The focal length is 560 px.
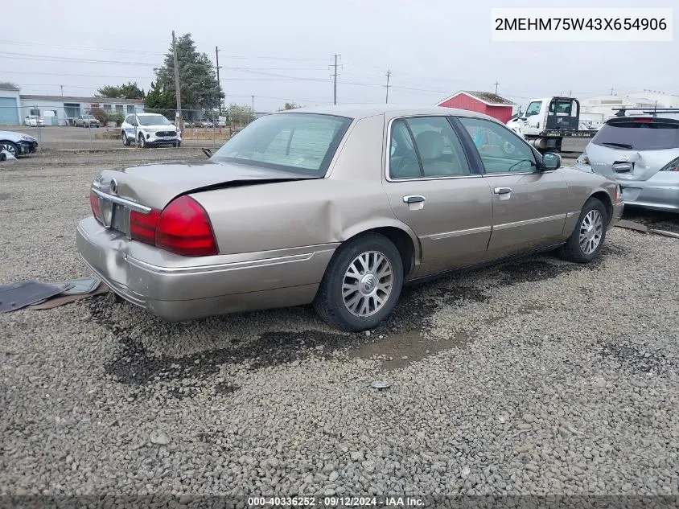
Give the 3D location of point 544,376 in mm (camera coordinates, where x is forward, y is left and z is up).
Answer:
(3263, -1201, -717)

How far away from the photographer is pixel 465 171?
4273mm

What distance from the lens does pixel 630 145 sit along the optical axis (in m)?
7.71

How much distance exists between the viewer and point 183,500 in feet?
7.26

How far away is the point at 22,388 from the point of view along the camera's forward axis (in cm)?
294

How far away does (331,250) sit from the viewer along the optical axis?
3441 mm

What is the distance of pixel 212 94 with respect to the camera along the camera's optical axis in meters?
64.5

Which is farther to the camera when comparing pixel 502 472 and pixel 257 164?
pixel 257 164

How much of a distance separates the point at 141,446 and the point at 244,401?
572 mm

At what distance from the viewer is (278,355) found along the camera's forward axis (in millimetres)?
3442

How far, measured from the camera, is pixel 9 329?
363 cm

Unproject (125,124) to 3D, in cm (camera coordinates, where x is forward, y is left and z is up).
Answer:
(2565, 988, 600)

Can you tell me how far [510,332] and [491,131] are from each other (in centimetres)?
183

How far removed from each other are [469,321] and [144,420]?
235cm

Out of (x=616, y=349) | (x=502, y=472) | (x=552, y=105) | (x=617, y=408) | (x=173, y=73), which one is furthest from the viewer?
(x=173, y=73)

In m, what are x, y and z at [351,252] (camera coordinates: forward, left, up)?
(3.56, -0.08, 0.02)

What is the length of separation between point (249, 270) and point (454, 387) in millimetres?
1327

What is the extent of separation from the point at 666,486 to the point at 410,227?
6.84 feet

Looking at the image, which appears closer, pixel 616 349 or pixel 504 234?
pixel 616 349

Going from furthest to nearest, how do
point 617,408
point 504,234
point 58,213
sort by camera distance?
1. point 58,213
2. point 504,234
3. point 617,408

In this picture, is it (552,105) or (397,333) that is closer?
(397,333)

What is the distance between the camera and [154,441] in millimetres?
2567

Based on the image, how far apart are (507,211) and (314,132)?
171 centimetres
